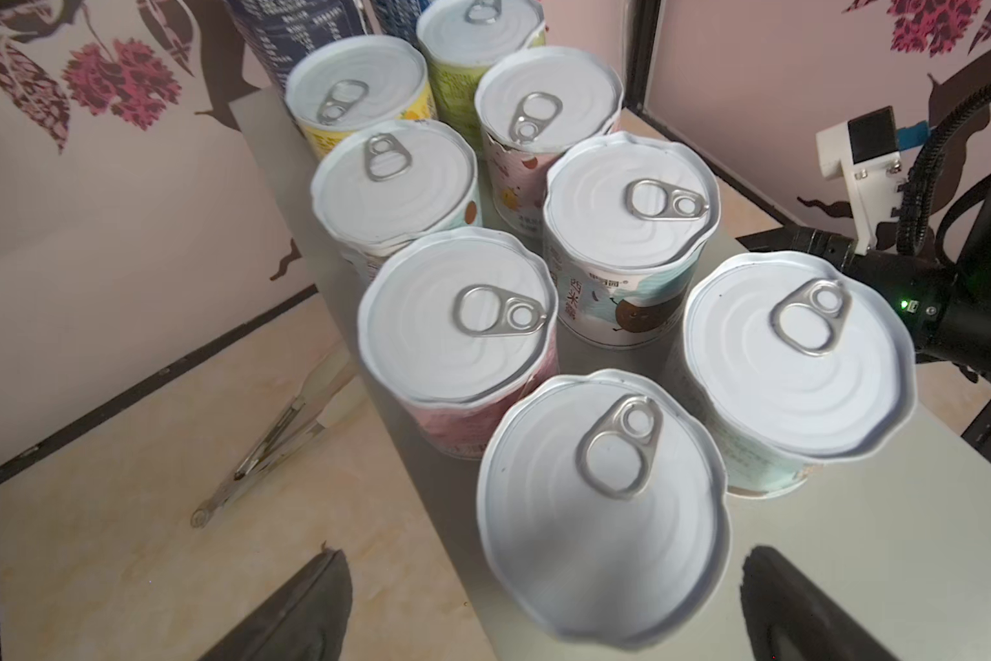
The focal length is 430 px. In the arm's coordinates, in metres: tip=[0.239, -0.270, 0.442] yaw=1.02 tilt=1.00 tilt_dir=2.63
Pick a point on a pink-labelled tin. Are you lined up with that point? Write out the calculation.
Pink-labelled tin: pixel (548, 99)
Going straight down, the gripper lands at: (543, 583)
Gap right in the image ≈ 0.005 m
Gap up in the image ≈ 0.198 m
Image right, in the arm's axes = (cos(yaw), sin(yaw)) = (cos(1.02), sin(1.02)) = (0.523, 0.852)
Image up, in the arm's axes = (-sin(yaw), cos(yaw)) = (-0.852, 0.523)
Move = gap right × image right + gap up × image up = 0.005 × (0.523, 0.852) + 0.198 × (-0.852, 0.523) = (-0.166, 0.108) m
Goal = tip + move = (0.239, -0.270) + (-0.166, 0.108) = (0.073, -0.162) m
Distance to move = √((-0.166)² + 0.108²) = 0.198 m
Lined up (within 0.02 m)? 0.198 ≥ 0.02, so no
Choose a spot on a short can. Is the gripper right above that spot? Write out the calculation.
Short can: pixel (458, 304)
Going straight down, the gripper lands at: (543, 583)
Gap right in the image ≈ -0.030 m
Gap up in the image ≈ 0.086 m
Image right, in the arm's axes = (cos(yaw), sin(yaw)) = (cos(1.02), sin(1.02)) = (0.523, 0.852)
Image up, in the arm's axes = (-sin(yaw), cos(yaw)) = (-0.852, 0.523)
Move = gap right × image right + gap up × image up = -0.030 × (0.523, 0.852) + 0.086 × (-0.852, 0.523) = (-0.089, 0.019) m
Goal = tip + move = (0.239, -0.270) + (-0.089, 0.019) = (0.150, -0.251) m
Distance to move = √((-0.089)² + 0.019²) = 0.091 m
Lined up (within 0.02 m)? 0.091 ≥ 0.02, so no
